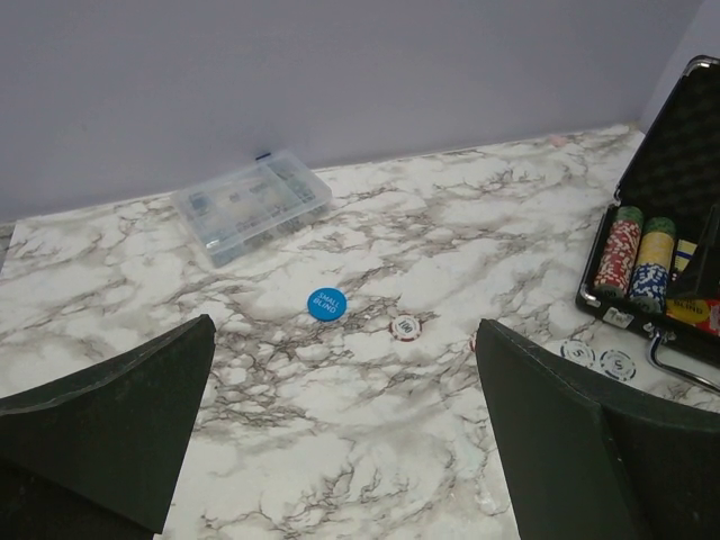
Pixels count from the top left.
> Before I pick it up, is the blue disc wider than 3 centimetres? Return JSON.
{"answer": true}
> Say how far the blue disc near [326, 303] is from the black case near [671, 179]. [centimetres] No need to be exact. Return JSON.
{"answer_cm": 51}
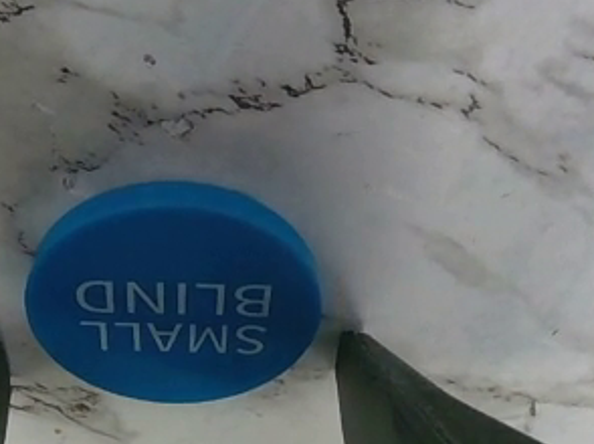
> Before I pick it up, is the round blue plastic disc wider than 6.2 centimetres? Return JSON.
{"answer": false}
